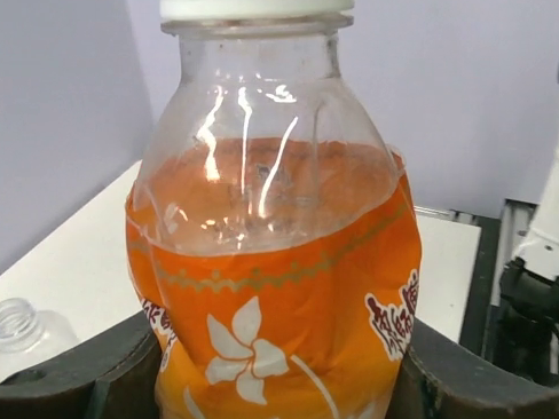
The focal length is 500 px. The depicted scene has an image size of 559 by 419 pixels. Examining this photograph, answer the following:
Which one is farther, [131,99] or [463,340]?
[131,99]

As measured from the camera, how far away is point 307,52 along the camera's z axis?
68 millimetres

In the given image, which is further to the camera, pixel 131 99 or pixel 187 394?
pixel 131 99

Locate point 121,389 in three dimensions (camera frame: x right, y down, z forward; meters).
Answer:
(-0.024, 0.028, 0.076)

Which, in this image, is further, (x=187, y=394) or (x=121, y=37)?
(x=121, y=37)

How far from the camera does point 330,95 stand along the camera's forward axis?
0.235ft

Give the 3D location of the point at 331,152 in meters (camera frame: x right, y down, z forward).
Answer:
(0.008, -0.008, 0.071)

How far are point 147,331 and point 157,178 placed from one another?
0.128 ft

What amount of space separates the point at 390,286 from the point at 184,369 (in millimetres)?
33

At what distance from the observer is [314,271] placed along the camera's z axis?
6.5 centimetres

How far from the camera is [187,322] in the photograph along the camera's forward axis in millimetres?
69

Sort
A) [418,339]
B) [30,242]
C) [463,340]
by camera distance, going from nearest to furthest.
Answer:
[418,339]
[463,340]
[30,242]

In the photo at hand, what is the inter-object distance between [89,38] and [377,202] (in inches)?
37.12

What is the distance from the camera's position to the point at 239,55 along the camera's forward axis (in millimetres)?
68

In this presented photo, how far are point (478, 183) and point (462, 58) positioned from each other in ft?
0.74

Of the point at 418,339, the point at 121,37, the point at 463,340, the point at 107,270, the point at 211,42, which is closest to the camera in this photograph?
the point at 211,42

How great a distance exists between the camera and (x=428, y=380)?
0.07 m

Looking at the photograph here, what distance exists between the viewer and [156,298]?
7.3cm

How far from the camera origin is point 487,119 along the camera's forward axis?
796 mm

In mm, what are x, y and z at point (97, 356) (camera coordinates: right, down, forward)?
(-31, 25, 85)

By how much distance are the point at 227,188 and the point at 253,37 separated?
2.0 centimetres

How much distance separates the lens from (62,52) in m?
0.85

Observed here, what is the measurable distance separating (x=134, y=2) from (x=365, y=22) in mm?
452
